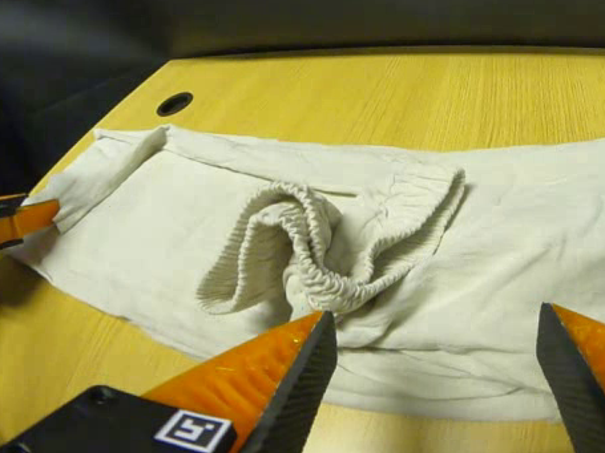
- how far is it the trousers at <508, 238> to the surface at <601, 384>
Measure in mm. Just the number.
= 138
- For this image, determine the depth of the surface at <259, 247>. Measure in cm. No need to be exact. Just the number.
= 23
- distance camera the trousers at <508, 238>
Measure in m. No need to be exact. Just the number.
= 0.21
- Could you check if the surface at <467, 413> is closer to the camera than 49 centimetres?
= yep
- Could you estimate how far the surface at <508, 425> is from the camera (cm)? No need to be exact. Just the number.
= 19
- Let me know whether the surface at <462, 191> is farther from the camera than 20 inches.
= nope
